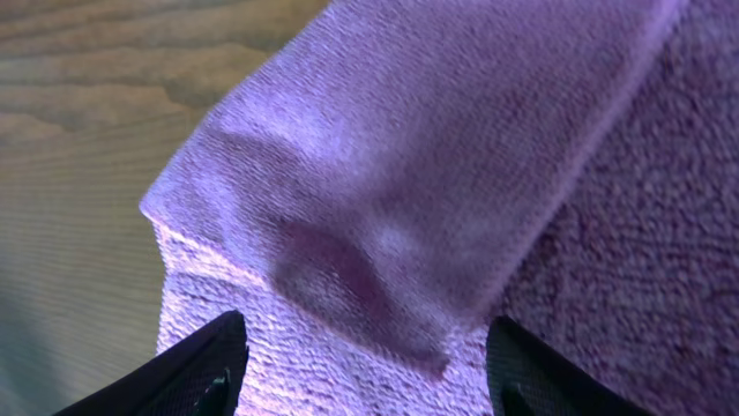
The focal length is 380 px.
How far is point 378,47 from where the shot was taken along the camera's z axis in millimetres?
102

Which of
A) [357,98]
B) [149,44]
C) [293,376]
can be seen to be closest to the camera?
[357,98]

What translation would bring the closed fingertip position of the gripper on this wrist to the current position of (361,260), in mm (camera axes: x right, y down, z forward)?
(-1, -19, 15)

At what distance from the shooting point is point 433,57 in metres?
0.10

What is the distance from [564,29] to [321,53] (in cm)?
6.5

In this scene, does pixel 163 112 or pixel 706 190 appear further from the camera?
pixel 163 112

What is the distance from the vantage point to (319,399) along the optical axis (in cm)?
12.4

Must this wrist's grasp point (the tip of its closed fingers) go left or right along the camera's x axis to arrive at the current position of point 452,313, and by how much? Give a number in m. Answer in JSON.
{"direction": "right", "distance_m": 0.023}

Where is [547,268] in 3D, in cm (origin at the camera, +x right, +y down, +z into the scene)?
(4.5, 1.6, 9.3)

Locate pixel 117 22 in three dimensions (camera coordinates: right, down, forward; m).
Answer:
(-0.106, -0.078, 0.158)

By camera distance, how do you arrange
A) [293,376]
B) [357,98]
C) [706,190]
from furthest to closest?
[293,376]
[357,98]
[706,190]

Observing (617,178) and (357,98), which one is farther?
(357,98)

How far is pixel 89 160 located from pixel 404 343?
0.17 meters

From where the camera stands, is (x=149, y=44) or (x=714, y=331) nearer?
(x=714, y=331)

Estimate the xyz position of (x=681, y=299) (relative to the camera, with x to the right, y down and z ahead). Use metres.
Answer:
(0.071, 0.021, 0.083)

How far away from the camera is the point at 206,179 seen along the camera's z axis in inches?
5.03

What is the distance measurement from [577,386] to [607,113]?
5.9cm

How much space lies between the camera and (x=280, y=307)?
0.409ft

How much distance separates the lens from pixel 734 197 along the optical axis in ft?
0.25

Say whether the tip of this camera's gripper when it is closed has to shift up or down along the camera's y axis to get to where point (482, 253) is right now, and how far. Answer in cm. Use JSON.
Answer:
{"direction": "up", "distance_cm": 2.3}

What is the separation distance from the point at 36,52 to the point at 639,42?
0.836ft

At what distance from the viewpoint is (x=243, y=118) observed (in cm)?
12.5

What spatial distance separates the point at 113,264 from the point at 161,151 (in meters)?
0.07

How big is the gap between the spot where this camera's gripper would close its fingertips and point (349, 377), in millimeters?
30

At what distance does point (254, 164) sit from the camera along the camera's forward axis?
121mm

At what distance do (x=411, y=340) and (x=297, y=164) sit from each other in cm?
6.2

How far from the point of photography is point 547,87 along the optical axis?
87 millimetres
